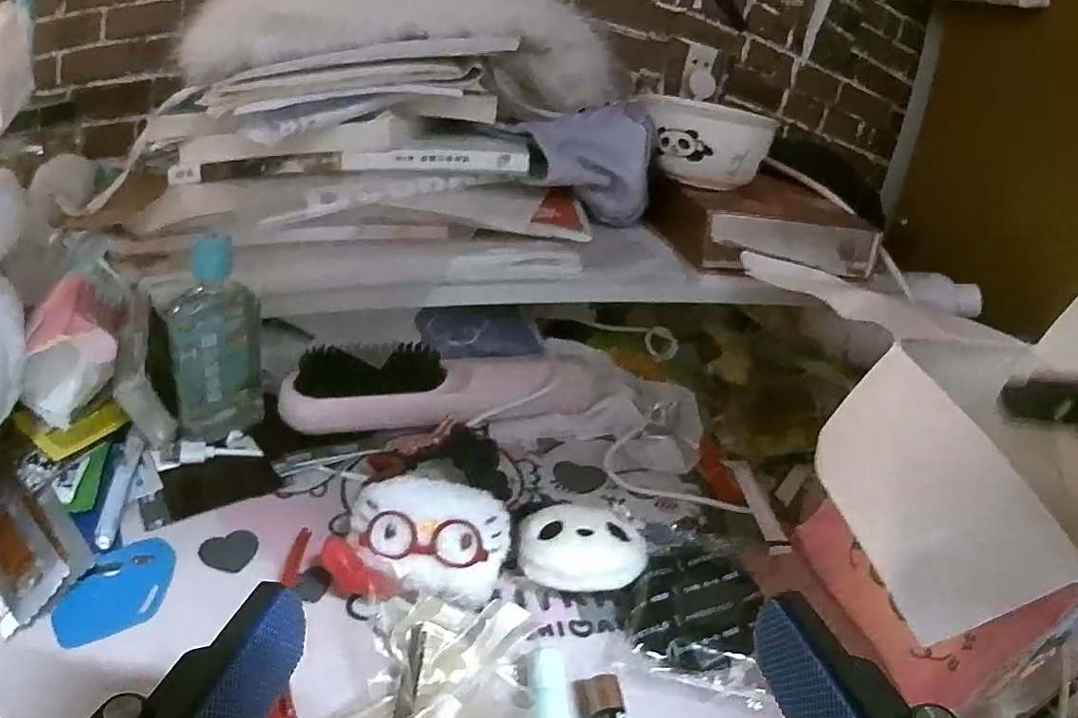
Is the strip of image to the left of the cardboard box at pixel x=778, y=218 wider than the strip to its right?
yes
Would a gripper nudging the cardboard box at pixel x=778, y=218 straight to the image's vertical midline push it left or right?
left
